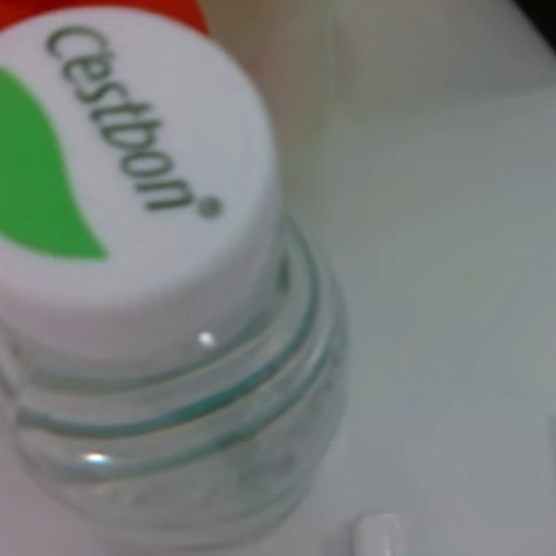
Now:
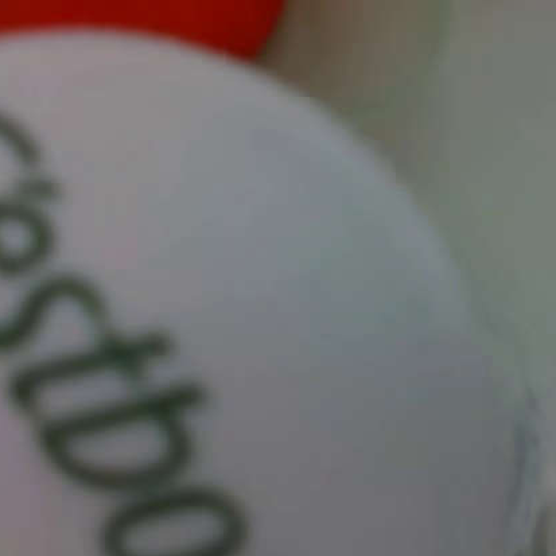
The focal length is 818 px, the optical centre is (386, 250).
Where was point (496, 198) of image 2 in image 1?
[363, 270]
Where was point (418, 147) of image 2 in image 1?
[303, 225]
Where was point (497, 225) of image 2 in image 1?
[362, 291]
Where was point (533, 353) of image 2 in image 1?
[384, 394]
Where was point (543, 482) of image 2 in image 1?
[384, 501]
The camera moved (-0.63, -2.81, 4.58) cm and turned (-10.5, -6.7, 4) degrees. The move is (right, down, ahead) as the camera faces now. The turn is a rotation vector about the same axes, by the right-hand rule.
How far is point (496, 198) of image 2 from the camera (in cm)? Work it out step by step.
In image 1: (363, 270)
Lens distortion: small
Corrected for the turn = (363, 270) rotated by (10.5, 6.7, -4) degrees = (456, 117)
Disparity in y = 117 - 198 = -81 px
Pixels from centre = 117 - 250 = -133 px
Depth = (focal length · move down - pixels from centre · move ahead) / disparity = (818 · (-2.81) - (-133) · 4.58) / (-81) = (-2298.58 - (-609.14)) / (-81) = -1689.44 / (-81) = 20.9 cm
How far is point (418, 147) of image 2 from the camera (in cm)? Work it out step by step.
In image 1: (303, 225)
Lens distortion: small
Corrected for the turn = (303, 225) rotated by (10.5, 6.7, -4) degrees = (391, 76)
Disparity in y = 76 - 147 = -71 px
Pixels from centre = 76 - 250 = -174 px
Depth = (focal length · move down - pixels from centre · move ahead) / disparity = (818 · (-2.81) - (-174) · 4.58) / (-71) = (-2298.58 - (-796.92)) / (-71) = -1501.66 / (-71) = 21.2 cm
